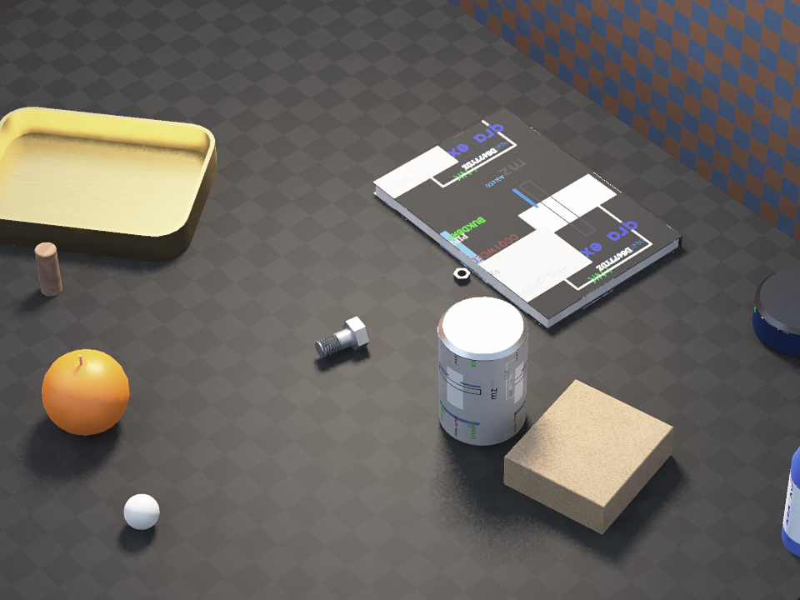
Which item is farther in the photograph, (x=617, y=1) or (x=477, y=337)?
(x=617, y=1)

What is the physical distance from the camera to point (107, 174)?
2314 mm

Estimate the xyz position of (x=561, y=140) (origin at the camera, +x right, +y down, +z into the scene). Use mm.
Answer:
(154, -153, 2344)

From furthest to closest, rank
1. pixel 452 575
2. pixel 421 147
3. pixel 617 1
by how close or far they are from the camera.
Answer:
pixel 617 1, pixel 421 147, pixel 452 575

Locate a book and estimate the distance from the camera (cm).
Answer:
(527, 217), 224.3 cm

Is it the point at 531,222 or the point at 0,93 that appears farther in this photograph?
the point at 0,93

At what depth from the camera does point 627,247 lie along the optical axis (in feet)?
7.256

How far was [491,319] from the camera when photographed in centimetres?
201.2

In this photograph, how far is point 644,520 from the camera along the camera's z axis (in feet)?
6.555

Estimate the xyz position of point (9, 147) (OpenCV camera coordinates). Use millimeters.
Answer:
(-374, -146, 2345)

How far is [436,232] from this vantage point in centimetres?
223.2

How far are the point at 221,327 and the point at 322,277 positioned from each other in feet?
0.358

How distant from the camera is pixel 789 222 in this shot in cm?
250.4

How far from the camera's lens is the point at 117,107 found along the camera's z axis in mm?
2390

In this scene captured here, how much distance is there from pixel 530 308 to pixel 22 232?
0.470 metres

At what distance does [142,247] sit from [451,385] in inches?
14.20

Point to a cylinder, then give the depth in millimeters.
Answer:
(48,269), 2176 millimeters

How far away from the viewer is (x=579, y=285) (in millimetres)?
2177

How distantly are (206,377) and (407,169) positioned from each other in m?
0.309
